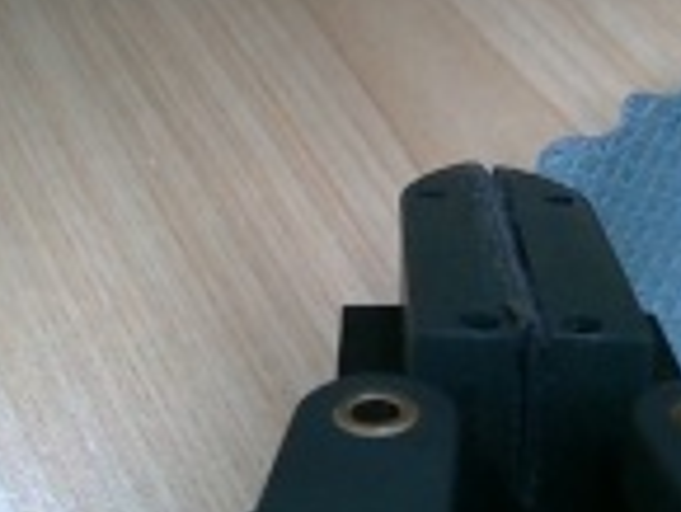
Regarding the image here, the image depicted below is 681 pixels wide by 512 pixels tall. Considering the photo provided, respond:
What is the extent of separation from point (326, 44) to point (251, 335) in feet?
0.16

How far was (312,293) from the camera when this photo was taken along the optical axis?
5.27 inches

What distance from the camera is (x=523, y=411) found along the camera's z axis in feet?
0.26

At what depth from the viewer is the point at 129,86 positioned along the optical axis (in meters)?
0.15

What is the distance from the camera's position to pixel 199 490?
122 millimetres

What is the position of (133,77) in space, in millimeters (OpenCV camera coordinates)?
(-30, -26, 152)

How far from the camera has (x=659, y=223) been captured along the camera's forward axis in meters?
0.13

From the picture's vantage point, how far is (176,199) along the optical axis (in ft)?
0.47

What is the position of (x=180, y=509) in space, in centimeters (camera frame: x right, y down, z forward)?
(-1.8, 2.9, 12.0)

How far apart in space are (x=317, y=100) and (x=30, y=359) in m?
0.05

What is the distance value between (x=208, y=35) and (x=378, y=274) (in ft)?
0.16

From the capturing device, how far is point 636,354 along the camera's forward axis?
7.6cm

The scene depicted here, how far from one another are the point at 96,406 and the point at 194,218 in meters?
0.03

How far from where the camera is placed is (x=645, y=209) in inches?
5.15

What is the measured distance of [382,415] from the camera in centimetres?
7.4

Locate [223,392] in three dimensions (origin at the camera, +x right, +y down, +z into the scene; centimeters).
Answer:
(-1.4, 1.7, 12.7)

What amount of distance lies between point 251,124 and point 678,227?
0.06 metres
